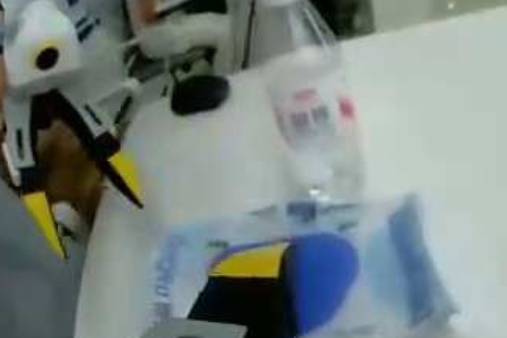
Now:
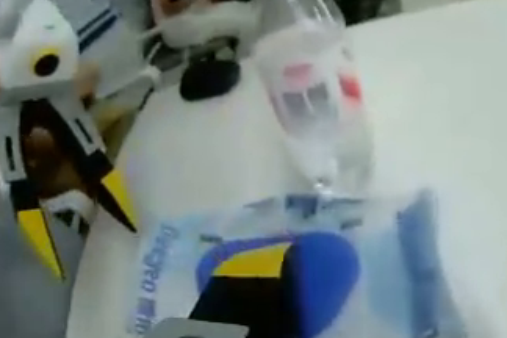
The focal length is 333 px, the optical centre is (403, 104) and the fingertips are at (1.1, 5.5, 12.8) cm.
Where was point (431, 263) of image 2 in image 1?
[422, 256]
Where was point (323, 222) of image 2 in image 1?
[321, 225]
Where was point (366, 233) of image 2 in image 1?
[362, 234]
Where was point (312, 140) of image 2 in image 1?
[310, 153]
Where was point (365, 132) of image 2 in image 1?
[358, 145]
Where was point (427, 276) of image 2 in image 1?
[420, 268]
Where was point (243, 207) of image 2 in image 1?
[246, 214]
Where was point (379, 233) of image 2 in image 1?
[374, 233]
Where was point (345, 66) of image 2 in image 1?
[342, 89]
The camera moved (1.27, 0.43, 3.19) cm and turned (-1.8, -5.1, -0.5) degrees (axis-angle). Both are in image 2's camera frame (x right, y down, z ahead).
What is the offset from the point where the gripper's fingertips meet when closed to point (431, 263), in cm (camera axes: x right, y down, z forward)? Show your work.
Same point in image 1: (422, 256)
Lens distortion: noticeable, but triangulation still works here
With the camera's turn undone = (422, 256) rotated by (1.8, 5.1, 0.5) degrees = (450, 245)
Disparity in x = 450 - 431 = 19 px
Pixels from centre = 450 - 403 = 47 px
Depth = (focal length × move right - pixels from centre × move ahead) / disparity = (333 × 1.27 - 47 × 3.19) / 19 = (422.91 - 149.93) / 19 = 272.98 / 19 = 14.4 cm
Right of the camera ≈ 1.3 cm
Down from the camera ≈ 7.5 cm
Offset = (right, down, depth) - fingertips = (1.3, 7.5, 14.4) - (1.1, 5.5, 12.8) = (0.2, 2.0, 1.6) cm
Would the fingertips close on that exact spot? no
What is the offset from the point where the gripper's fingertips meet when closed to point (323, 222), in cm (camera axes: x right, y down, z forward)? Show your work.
Same point in image 1: (321, 225)
Lens distortion: noticeable, but triangulation still works here
With the camera's turn undone = (321, 225) rotated by (1.8, 5.1, 0.5) degrees = (352, 211)
Disparity in x = 352 - 323 = 29 px
Pixels from centre = 352 - 403 = -51 px
Depth = (focal length × move right - pixels from centre × move ahead) / disparity = (333 × 1.27 - (-51) × 3.19) / 29 = (422.91 - (-162.69)) / 29 = 585.6 / 29 = 20.2 cm
Right of the camera ≈ -5.2 cm
Down from the camera ≈ 7.7 cm
Offset = (right, down, depth) - fingertips = (-5.2, 7.7, 20.2) - (1.1, 5.5, 12.8) = (-6.3, 2.2, 7.4) cm
Would the fingertips close on that exact spot? no
